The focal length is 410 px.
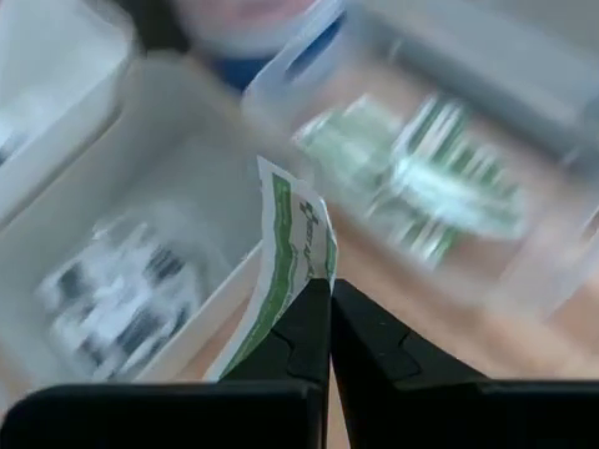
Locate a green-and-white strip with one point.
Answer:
[287,270]

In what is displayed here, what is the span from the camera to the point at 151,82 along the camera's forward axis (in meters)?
0.249

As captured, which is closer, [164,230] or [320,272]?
[320,272]

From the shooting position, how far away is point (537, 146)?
0.274 metres

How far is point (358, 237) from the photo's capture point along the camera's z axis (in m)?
0.279

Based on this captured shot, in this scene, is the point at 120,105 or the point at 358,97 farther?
the point at 358,97

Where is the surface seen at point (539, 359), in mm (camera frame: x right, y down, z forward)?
(146, 83, 246)

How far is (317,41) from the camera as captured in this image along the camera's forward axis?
0.837 ft

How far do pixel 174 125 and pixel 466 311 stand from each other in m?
0.235

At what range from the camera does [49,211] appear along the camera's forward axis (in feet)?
0.857

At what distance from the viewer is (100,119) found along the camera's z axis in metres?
0.248

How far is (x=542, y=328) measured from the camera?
252mm

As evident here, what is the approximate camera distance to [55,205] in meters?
0.261

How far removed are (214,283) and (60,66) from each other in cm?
23.2

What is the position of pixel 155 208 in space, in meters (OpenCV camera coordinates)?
(-0.104, -0.011, 0.290)

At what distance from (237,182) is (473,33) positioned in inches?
7.17

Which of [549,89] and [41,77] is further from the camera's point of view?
[41,77]
